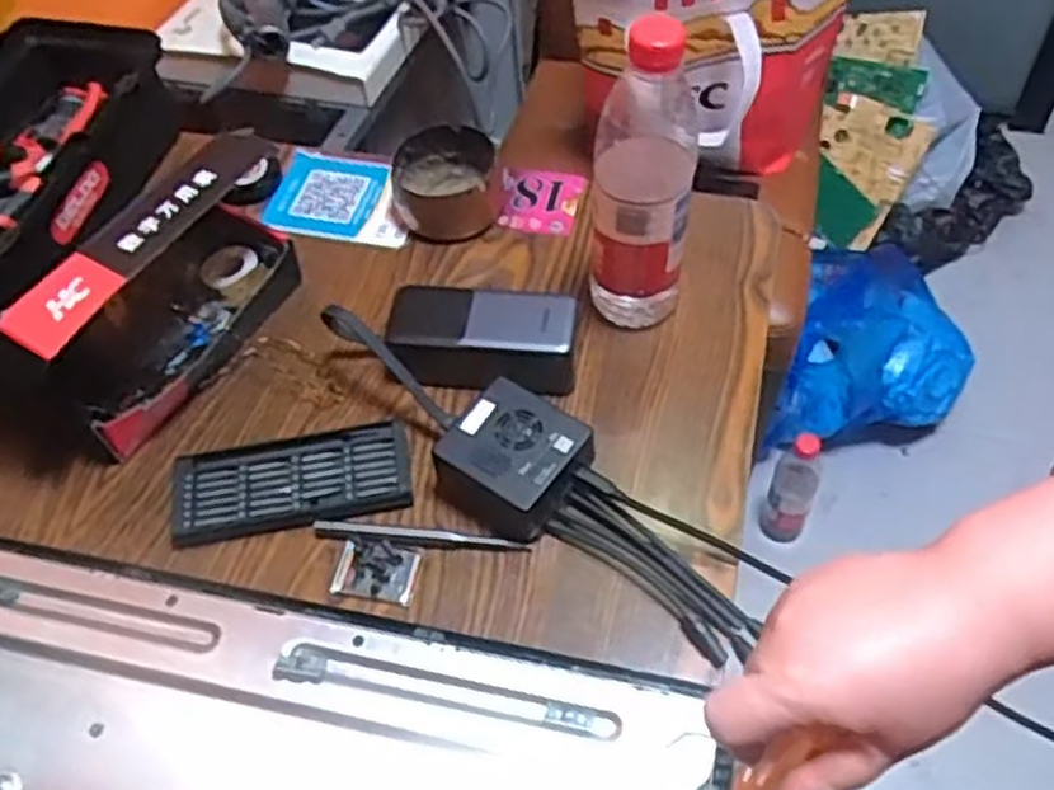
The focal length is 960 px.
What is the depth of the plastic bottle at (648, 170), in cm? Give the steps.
Edges: (650, 12), (638, 330)
Real size across the line of sight ≈ 21.1 cm
Apparent size = √((650 - 638)² + (330 - 12)²) = 318 px
Depth = focal length · real size / apparent size = 960 · 21.1 / 318 = 63.7 cm
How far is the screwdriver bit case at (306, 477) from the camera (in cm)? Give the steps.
Edges: (171, 504), (409, 463)
Real size across the line of sight ≈ 16.0 cm
Apparent size = √((409 - 171)² + (504 - 463)²) = 242 px
Depth = focal length · real size / apparent size = 960 · 16.0 / 242 = 63.5 cm
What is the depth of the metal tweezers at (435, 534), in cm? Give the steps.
Edges: (313, 526), (529, 546)
Real size across the line of sight ≈ 13.9 cm
Apparent size = √((529 - 313)² + (546 - 526)²) = 217 px
Depth = focal length · real size / apparent size = 960 · 13.9 / 217 = 61.5 cm
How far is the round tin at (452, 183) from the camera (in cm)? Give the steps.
Edges: (445, 124), (445, 242)
Real size across the line of sight ≈ 9.6 cm
Apparent size = 242 - 124 = 118 px
Depth = focal length · real size / apparent size = 960 · 9.6 / 118 = 78.1 cm
